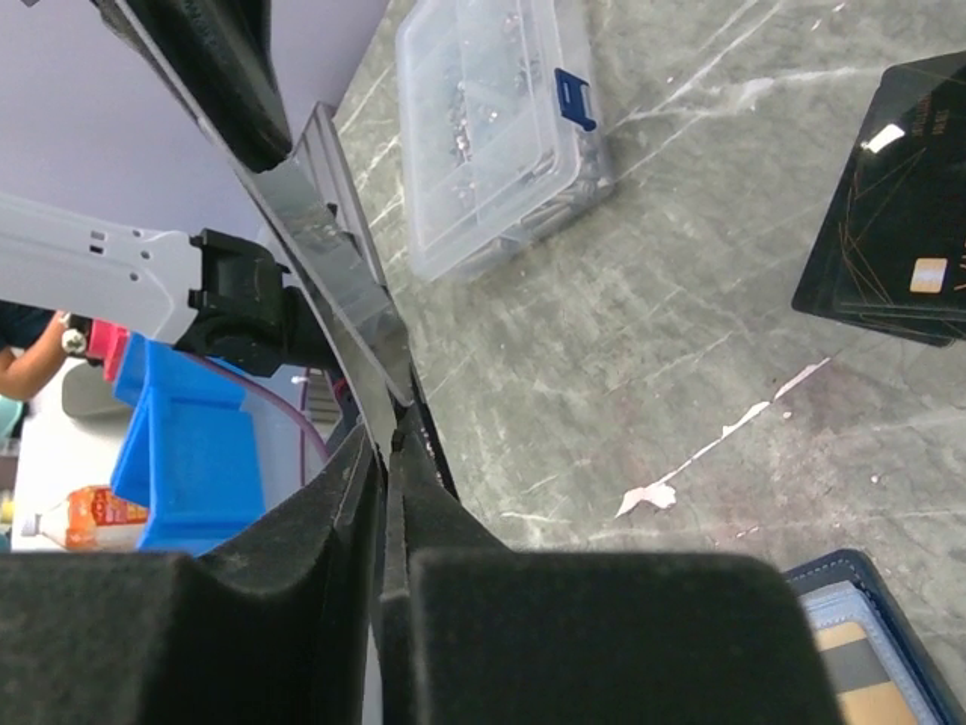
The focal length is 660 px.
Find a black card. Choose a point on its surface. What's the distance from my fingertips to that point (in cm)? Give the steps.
Where the fingertips would meet: pixel (385, 441), depth ≈ 14.9 cm
Black card: pixel (933, 210), depth ≈ 21.3 cm
Forward = object depth − fingertip depth = 21.3 − 14.9 = 6.4 cm
Right of the fingertips ≈ 17.8 cm
Down from the fingertips ≈ -6.8 cm
Distance = √(forward² + right² + down²) = √(6.4² + 17.8² + (-6.8)²) = 20.1 cm
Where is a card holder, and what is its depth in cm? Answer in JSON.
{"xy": [844, 565], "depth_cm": 22.1}
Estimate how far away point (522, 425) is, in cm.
37.1
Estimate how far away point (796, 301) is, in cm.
24.9
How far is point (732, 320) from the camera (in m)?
0.27
